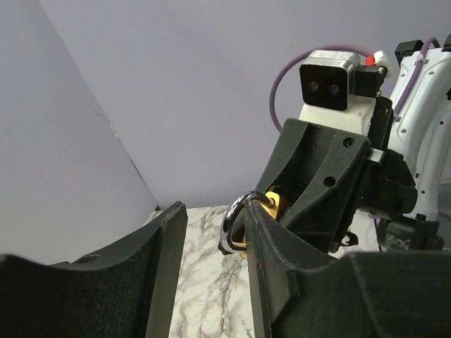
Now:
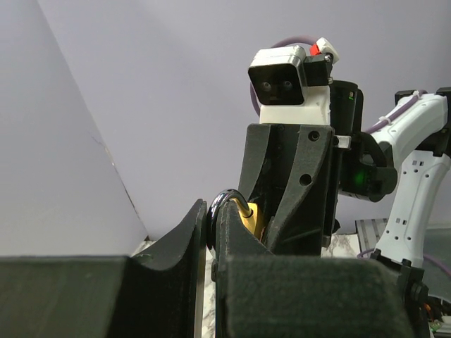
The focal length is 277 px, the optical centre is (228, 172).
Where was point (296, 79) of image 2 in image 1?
moved
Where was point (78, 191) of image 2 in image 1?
[84, 164]
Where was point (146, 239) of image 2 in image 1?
[156, 209]
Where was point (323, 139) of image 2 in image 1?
moved
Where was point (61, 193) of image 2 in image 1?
[68, 166]
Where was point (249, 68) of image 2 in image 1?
moved
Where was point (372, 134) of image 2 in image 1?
moved
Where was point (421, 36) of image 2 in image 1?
out of view
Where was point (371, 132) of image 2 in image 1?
moved
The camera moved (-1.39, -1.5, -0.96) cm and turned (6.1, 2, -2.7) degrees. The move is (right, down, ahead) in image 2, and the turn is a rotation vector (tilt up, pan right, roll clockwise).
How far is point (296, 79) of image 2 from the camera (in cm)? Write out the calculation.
Match in image 1: it moved, so can't triangulate
Estimated depth ≈ 19.7 cm
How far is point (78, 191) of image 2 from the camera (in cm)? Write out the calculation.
Match in image 1: (84, 164)
Lens distortion: small
With the camera's turn undone = (84, 164) rotated by (-6.1, -2, 2.7) degrees = (71, 186)
Disparity in x = 71 − 78 = -7 px, too small to triangulate
Estimated depth ≈ 82.0 cm
